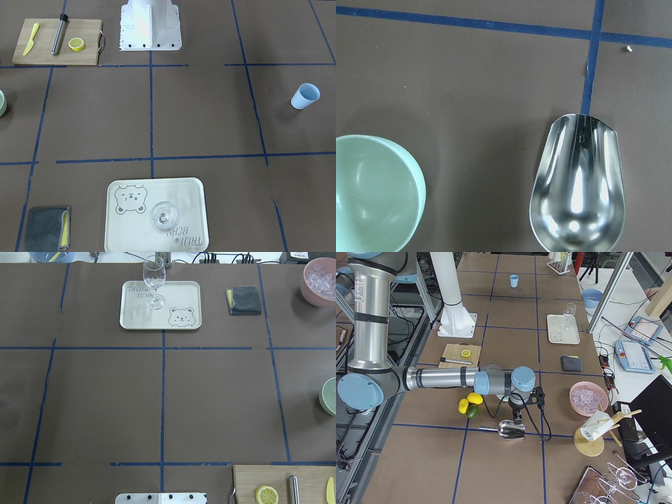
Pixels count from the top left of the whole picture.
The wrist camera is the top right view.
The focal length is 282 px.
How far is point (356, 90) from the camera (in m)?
0.346
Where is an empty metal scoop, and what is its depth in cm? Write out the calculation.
Location: (579, 184)
Edges: (534, 182), (623, 182)
Size in pixels = 623 - 534 = 89 px
Real size ≈ 9.4 cm
Distance from the camera = focal length · real size / size in pixels = 282 · 9.4 / 89 = 29.8 cm
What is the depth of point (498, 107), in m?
0.330
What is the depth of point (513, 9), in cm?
32.3
